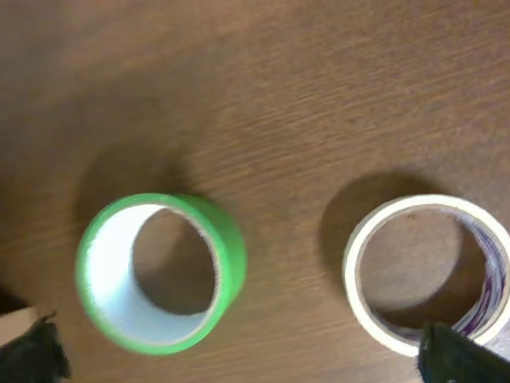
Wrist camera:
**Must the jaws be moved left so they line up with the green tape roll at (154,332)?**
Yes.

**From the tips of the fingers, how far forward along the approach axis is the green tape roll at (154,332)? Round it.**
10 cm.

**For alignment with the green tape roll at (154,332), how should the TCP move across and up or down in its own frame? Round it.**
Left 5 cm; down 9 cm.

